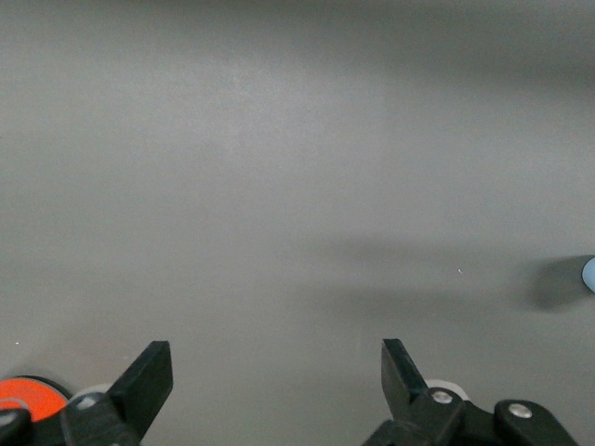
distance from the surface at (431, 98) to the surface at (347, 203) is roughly 7.3in
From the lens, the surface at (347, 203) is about 20.7in away.
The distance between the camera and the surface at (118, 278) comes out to 22.3in.
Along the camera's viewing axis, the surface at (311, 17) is 19.0in out.
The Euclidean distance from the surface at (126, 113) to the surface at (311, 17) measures 11.6in.
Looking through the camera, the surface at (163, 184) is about 21.1in away.
